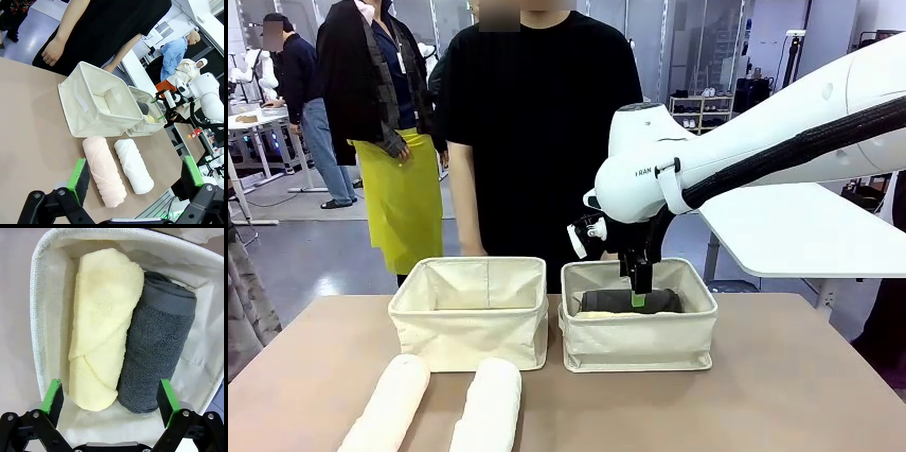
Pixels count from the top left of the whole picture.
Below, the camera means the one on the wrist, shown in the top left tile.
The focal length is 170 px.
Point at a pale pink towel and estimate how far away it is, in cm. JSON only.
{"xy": [104, 170], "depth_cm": 45.3}
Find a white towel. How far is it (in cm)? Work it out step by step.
Pixel: (133, 165)
Edges: (120, 139), (146, 192)
Size in pixels = √((146 − 120)² + (192 − 139)²) = 59 px
Physical size ≈ 21.5 cm
Depth = focal length × physical size ÷ size in pixels = 170 × 21.5 ÷ 59 = 61.9 cm
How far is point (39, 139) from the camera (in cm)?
39.9
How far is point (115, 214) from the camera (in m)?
0.45
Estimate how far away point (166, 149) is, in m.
1.08
